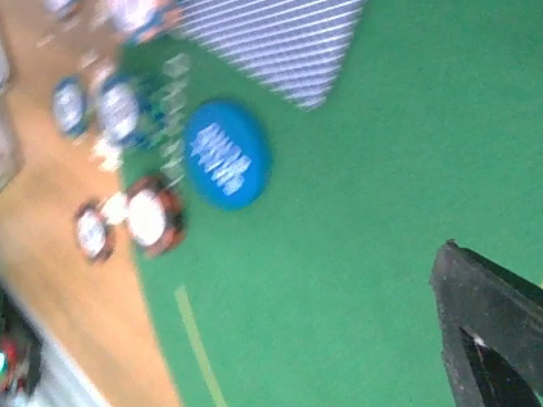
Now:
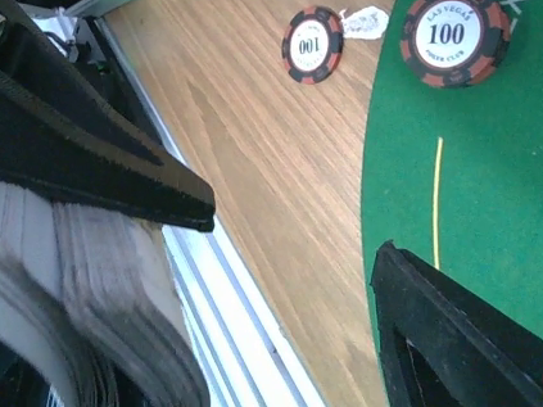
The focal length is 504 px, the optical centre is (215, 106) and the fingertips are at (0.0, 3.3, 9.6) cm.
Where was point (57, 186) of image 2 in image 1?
out of view
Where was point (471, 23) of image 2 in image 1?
[154, 209]
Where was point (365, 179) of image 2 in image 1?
[157, 329]
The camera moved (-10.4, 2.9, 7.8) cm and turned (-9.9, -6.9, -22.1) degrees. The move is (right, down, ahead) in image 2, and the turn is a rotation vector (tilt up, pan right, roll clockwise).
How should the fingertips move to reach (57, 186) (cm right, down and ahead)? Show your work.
Same point in image 1: out of view, so can't triangulate
Estimated depth: about 9.1 cm
Right of the camera = (x - centre x) * depth / focal length = (57 - 215) * 9.1 / 504 = -2.9 cm
Down from the camera = (y - centre y) * depth / focal length = (186 - 106) * 9.1 / 504 = 1.4 cm
From the fingertips = (right, down, depth) - fingertips = (-2.9, 1.4, 9.1) - (0.0, 3.3, 9.6) = (-2.9, -1.9, -0.5) cm
Would closing now pinch that exact spot? no
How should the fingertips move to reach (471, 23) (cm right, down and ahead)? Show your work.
Same point in image 1: (154, 209)
Lens distortion: small
Without the rotation = (154, 209) rotated by (9.9, 6.9, 22.1) degrees = (197, 104)
Shift in x = 197 - 471 = -274 px
Pixels from centre = 197 - 215 = -18 px
Depth = (focal length * move right - pixels from centre * move ahead) / shift = (504 * (-10.4) - (-18) * 7.8) / (-274) = (-5241.6 - (-140.4)) / (-274) = -5101.2 / (-274) = 18.6 cm
Right of the camera: about 9.6 cm
Down from the camera: about -3.1 cm
From the fingertips = (right, down, depth) - fingertips = (9.6, -3.1, 18.6) - (0.0, 3.3, 9.6) = (9.6, -6.4, 9.0) cm
Would closing now pinch that exact spot? no
